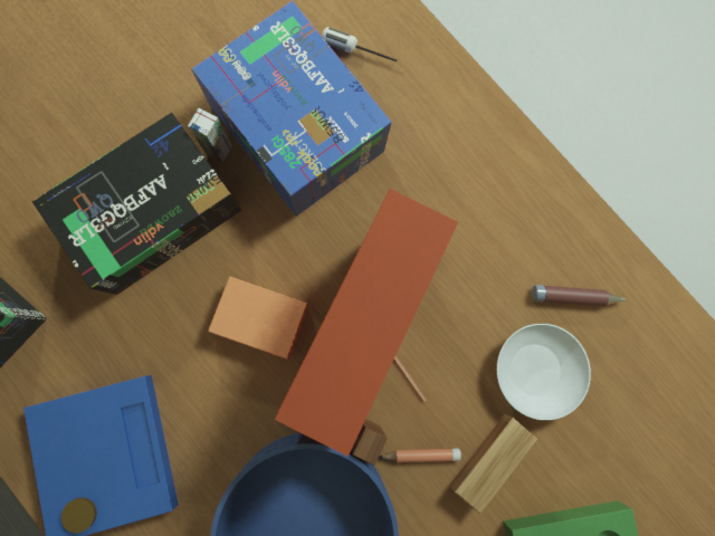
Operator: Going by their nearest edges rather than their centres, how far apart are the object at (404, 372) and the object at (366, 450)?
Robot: About 53 millimetres
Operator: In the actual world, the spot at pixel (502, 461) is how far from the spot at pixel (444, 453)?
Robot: About 60 millimetres
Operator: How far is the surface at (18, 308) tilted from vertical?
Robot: About 0°
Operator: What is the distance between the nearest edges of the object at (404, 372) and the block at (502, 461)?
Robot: About 75 millimetres
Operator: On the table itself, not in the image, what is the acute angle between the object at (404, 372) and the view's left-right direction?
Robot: About 55°
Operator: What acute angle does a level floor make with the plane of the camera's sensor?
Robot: About 9°
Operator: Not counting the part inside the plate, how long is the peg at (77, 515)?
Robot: About 6 millimetres
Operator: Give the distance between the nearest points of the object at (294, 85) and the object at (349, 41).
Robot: About 23 millimetres
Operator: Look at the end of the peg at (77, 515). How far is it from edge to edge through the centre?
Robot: About 32 millimetres
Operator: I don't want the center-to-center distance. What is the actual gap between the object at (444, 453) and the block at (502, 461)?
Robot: About 9 millimetres
